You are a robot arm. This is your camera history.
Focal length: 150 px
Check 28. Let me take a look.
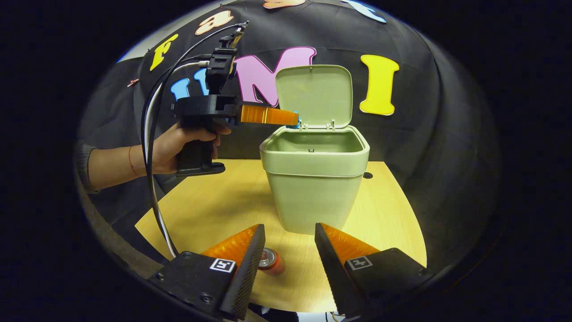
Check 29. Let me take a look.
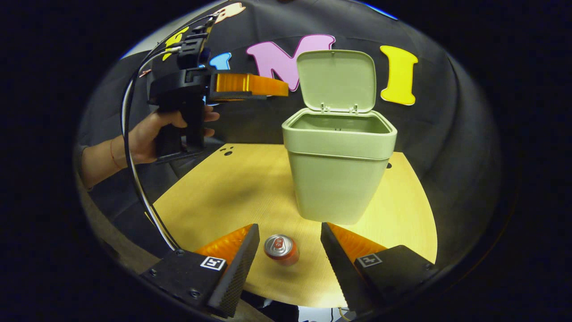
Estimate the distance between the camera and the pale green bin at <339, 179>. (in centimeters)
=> 24.8 cm
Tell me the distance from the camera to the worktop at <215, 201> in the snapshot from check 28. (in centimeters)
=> 55.1 cm
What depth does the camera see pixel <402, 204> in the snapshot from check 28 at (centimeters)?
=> 39.0 cm
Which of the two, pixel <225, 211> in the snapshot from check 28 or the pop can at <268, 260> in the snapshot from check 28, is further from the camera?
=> pixel <225, 211> in the snapshot from check 28
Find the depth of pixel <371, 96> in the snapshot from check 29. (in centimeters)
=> 27.3 cm
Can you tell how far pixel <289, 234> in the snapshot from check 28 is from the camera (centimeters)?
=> 38.8 cm
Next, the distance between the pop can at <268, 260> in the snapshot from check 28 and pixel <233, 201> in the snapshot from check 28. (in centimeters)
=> 39.2 cm
